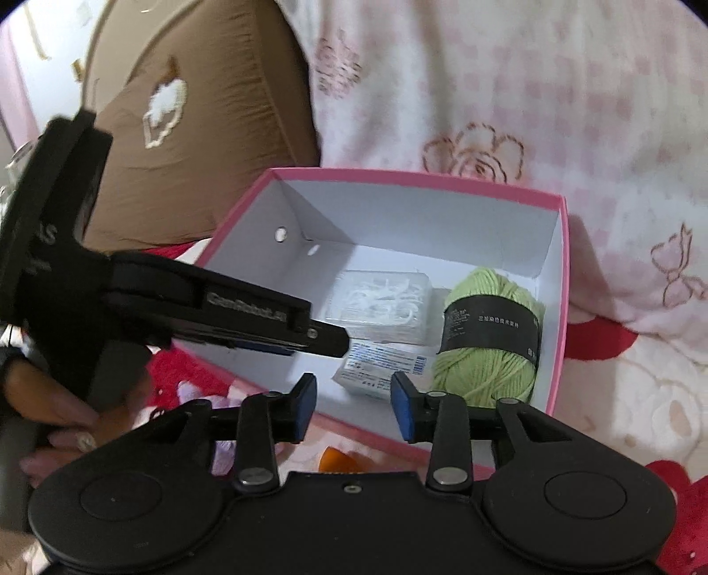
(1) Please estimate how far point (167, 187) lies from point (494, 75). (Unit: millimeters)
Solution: approx 435 mm
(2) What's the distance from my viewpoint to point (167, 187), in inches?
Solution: Roughly 15.9 in.
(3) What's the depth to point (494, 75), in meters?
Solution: 0.197 m from the camera.
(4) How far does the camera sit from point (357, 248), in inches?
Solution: About 14.5 in from the camera.
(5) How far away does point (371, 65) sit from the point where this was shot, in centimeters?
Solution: Estimated at 23.5 cm.
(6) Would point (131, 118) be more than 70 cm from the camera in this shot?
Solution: No
